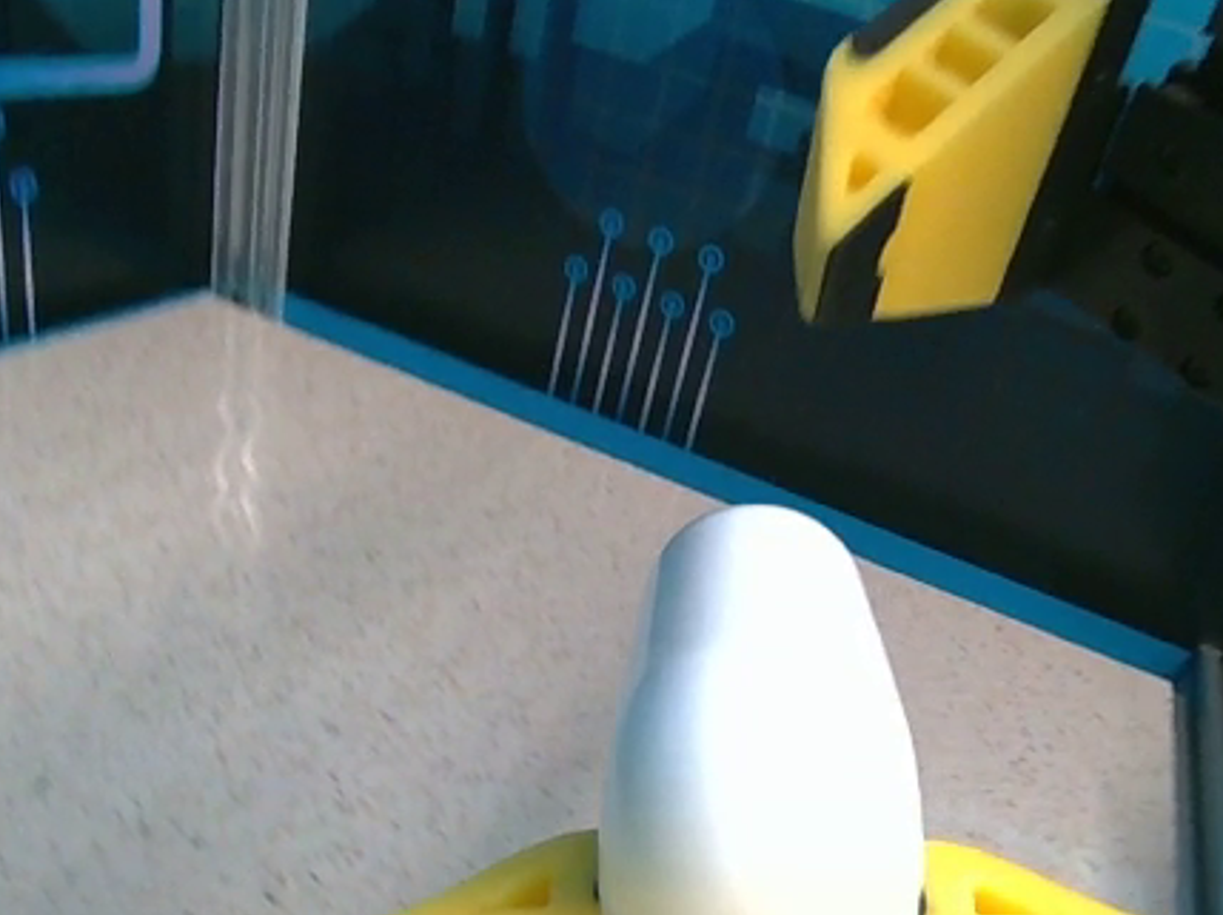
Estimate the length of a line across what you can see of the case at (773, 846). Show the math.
True size ≈ 2.1 cm
Opposite edges: (600, 846), (925, 846)
Size in the image = 925 − 600 = 325 px
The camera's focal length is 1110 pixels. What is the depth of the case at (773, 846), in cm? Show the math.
Depth = focal length × true size / size in the image = 1110 × 2.1 / 325 = 7.2 cm
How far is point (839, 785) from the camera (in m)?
0.07
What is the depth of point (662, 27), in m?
0.68
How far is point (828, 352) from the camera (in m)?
0.73
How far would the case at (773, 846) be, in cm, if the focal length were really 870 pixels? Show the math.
Depth = focal length × true size / size in the image = 870 × 2.1 / 325 = 5.6 cm
